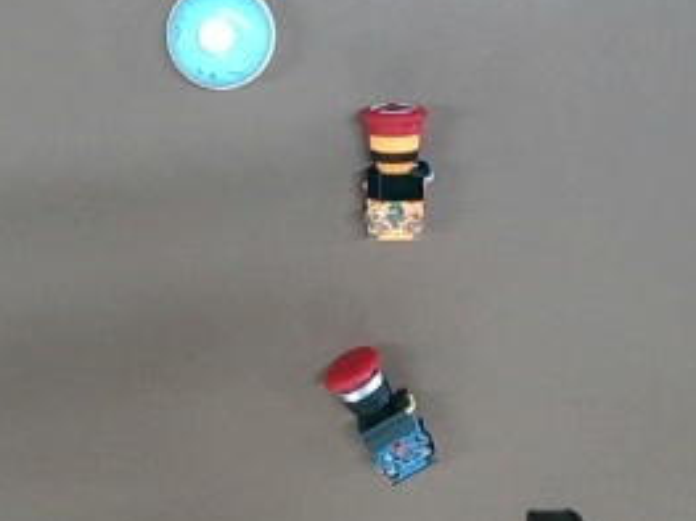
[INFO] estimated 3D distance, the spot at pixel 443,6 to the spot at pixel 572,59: 8 cm
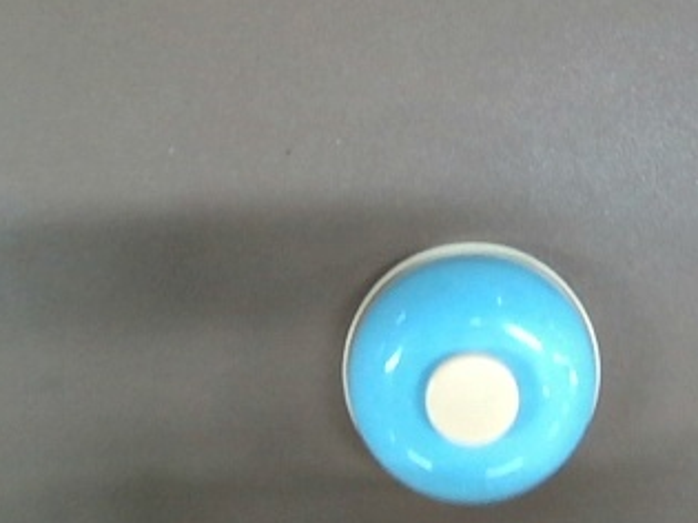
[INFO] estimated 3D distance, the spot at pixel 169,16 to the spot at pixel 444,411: 12 cm
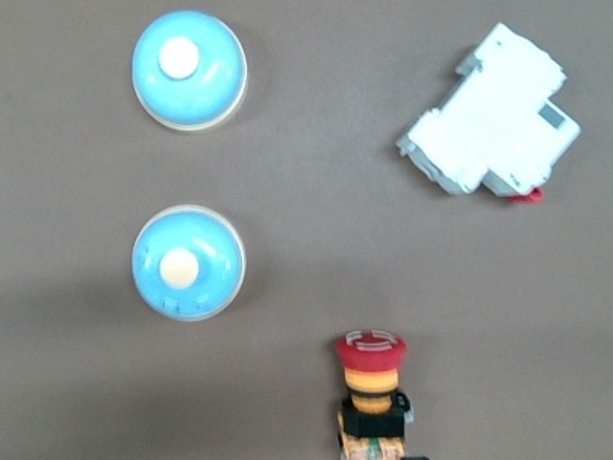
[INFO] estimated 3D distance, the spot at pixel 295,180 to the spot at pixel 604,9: 19 cm
